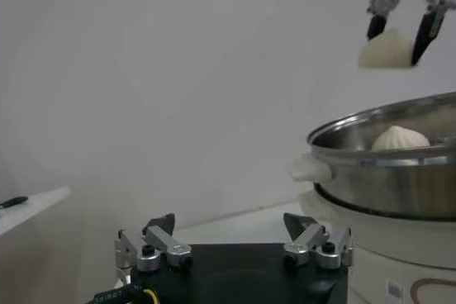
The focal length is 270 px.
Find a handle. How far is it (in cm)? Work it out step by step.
Pixel: (307, 169)
Edge pixels: (288, 168), (330, 168)
Size in pixels = 330 − 288 = 42 px
True size ≈ 5.6 cm
Depth = focal length × true size ÷ size in pixels = 270 × 5.6 ÷ 42 = 36.0 cm
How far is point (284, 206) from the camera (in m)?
0.711
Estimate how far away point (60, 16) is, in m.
0.644
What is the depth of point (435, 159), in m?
0.234
